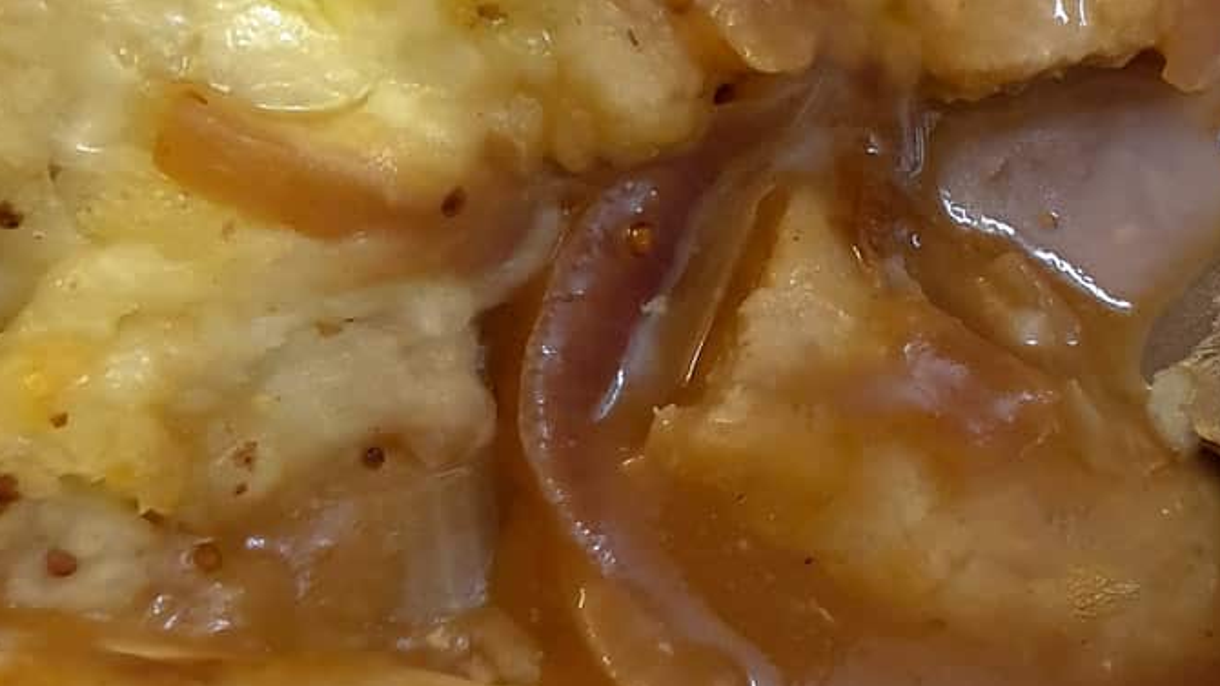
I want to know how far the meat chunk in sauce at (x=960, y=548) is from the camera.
20.2 centimetres
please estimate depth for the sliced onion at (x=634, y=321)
20.8 centimetres
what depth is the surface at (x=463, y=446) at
20.5 centimetres
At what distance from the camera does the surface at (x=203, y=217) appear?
19.5 centimetres
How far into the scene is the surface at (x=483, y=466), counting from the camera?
20.6 centimetres
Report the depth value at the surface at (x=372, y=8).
19.7 centimetres
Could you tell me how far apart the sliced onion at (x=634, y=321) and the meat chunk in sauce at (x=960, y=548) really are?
2.7 centimetres
